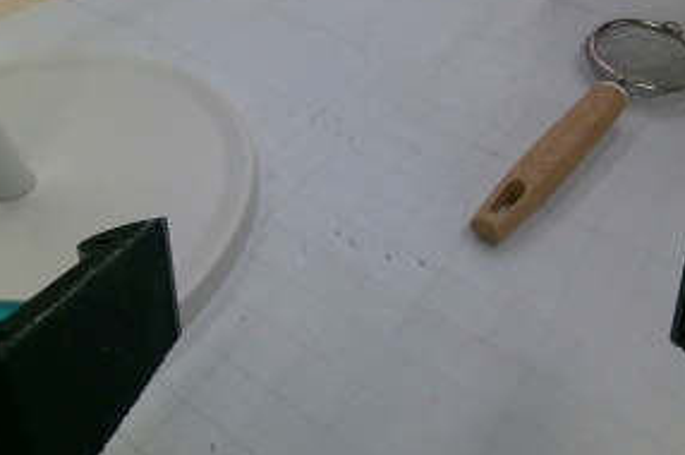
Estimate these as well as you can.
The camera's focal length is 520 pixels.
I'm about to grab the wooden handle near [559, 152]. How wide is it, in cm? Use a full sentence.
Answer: The wooden handle near [559, 152] is roughly 2.0 cm across.
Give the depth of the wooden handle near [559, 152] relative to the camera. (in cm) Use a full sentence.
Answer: Along the camera's viewing axis, the wooden handle near [559, 152] is 24.1 cm out.
